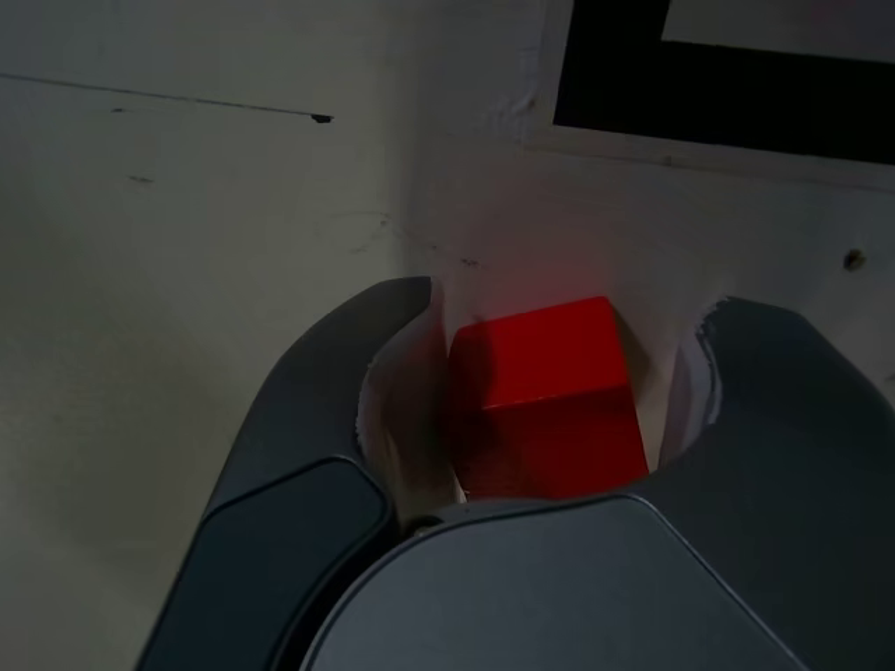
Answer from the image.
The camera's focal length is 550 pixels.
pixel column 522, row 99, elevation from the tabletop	0 mm
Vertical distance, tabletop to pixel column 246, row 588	93 mm
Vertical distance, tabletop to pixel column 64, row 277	0 mm
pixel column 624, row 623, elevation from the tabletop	95 mm
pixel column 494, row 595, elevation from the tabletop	93 mm
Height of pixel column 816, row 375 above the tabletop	58 mm
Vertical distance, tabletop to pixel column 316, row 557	88 mm
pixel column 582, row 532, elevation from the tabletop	85 mm
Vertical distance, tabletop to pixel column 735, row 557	87 mm
